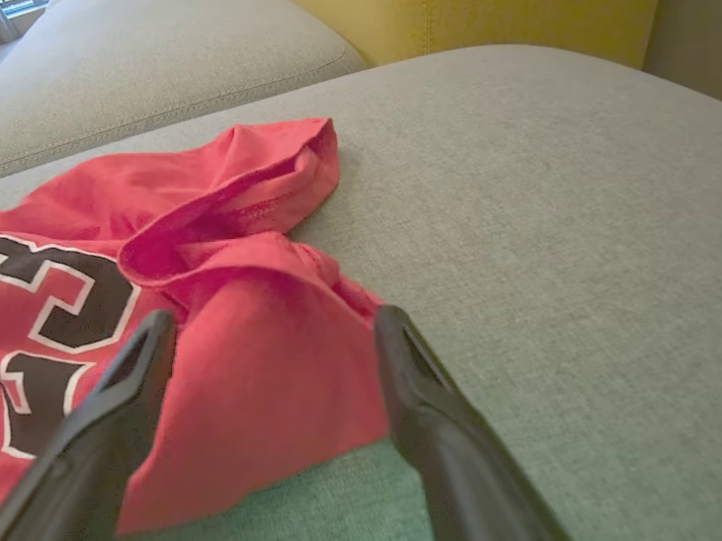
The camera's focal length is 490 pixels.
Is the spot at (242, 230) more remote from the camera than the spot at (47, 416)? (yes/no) yes
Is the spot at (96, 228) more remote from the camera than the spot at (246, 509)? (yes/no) yes
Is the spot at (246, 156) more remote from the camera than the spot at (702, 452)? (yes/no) yes
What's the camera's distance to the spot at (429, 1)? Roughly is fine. 52 cm
